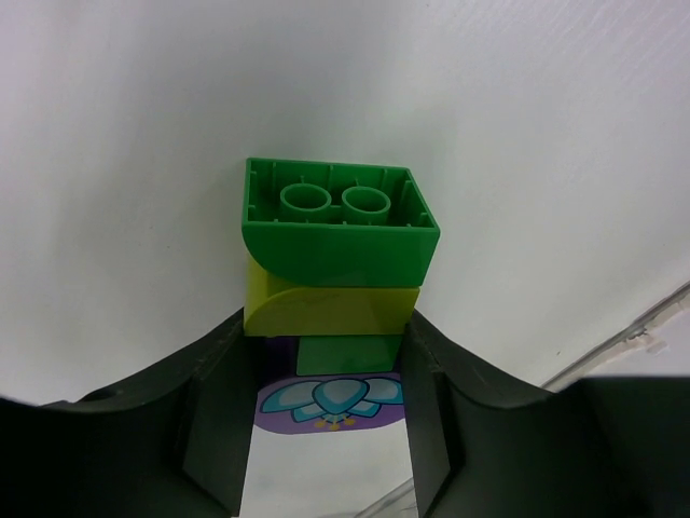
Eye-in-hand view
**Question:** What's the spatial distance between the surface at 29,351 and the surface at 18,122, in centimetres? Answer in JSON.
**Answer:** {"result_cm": 9}

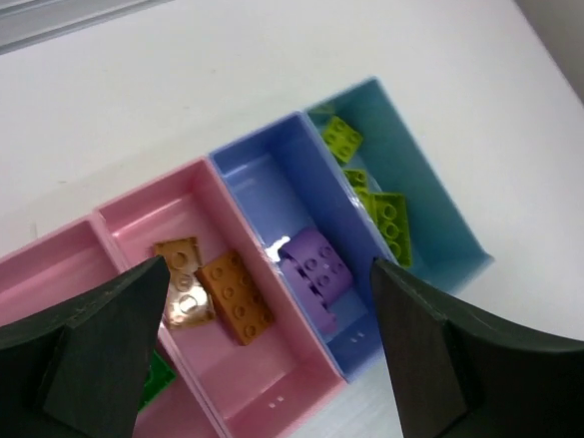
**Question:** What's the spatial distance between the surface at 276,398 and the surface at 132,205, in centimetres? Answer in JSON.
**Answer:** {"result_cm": 16}

